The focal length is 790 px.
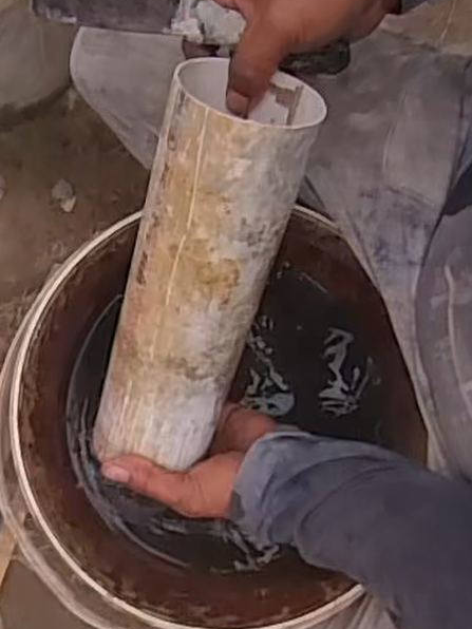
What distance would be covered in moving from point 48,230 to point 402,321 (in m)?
0.50

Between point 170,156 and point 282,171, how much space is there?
6.4 cm

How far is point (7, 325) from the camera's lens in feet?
2.98

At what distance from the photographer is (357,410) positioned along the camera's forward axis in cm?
70.6

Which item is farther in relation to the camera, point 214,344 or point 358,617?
point 358,617

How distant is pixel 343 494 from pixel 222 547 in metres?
0.20

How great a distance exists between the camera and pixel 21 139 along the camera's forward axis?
0.94m

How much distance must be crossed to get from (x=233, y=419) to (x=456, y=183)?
0.785 feet

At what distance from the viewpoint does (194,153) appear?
425 millimetres

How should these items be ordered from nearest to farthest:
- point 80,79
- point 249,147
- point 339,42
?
1. point 249,147
2. point 339,42
3. point 80,79

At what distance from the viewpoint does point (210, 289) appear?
0.48m

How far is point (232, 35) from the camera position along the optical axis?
0.46 metres

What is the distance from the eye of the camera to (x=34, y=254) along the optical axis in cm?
91.9

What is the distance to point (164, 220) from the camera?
46.0 centimetres

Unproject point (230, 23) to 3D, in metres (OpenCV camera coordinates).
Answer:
(-0.003, -0.173, 0.457)

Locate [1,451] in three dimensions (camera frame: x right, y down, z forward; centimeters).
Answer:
(-19.0, 11.0, 64.4)

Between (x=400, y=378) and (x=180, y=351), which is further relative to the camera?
(x=400, y=378)

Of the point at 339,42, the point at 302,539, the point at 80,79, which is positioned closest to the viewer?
the point at 339,42

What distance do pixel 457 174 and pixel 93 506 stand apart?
394 millimetres

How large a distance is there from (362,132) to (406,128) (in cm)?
3.2

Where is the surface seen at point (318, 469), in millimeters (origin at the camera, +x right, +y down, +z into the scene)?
(56, 104, 551)

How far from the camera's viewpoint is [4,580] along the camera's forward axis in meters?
0.90
